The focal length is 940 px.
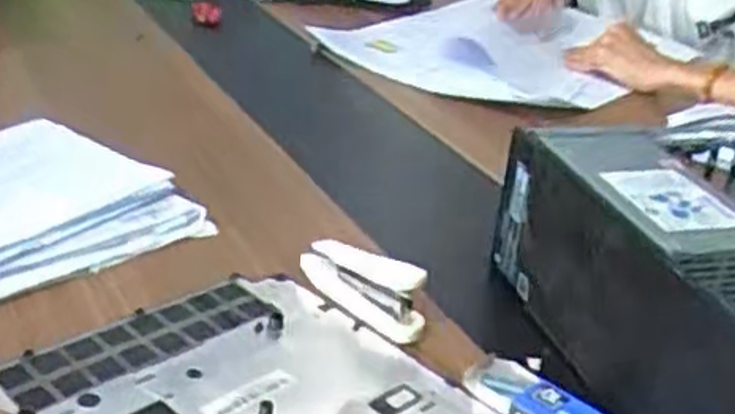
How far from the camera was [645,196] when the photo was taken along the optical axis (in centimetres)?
52.5

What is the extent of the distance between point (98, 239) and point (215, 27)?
56.7cm

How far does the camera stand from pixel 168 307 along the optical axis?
549 millimetres

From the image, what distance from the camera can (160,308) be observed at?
21.65 inches

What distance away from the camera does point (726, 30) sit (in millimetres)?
1208

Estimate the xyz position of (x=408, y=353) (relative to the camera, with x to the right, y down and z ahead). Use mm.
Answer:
(23, 84, 547)

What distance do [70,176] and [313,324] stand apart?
23.6 centimetres

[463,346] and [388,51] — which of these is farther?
[388,51]

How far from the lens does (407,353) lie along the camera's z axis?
0.546 meters

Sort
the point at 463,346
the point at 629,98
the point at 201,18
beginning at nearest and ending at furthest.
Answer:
1. the point at 463,346
2. the point at 629,98
3. the point at 201,18

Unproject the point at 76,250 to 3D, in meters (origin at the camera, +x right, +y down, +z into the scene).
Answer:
(-0.187, 0.028, 0.603)

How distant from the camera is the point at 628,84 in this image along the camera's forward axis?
3.455 ft

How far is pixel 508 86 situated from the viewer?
3.552 feet

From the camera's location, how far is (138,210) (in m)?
0.631

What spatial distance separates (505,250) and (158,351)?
0.240 m

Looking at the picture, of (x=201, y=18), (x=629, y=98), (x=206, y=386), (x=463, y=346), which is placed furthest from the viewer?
(x=201, y=18)

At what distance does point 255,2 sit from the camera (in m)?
1.166

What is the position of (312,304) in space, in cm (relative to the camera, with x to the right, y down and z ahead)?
(-3.4, 5.9, 57.2)

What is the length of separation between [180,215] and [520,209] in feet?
0.746

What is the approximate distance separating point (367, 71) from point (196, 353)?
1.895 ft

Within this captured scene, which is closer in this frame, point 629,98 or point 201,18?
point 629,98

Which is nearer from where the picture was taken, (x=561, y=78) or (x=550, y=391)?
(x=550, y=391)

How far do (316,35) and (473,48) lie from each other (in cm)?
17.1
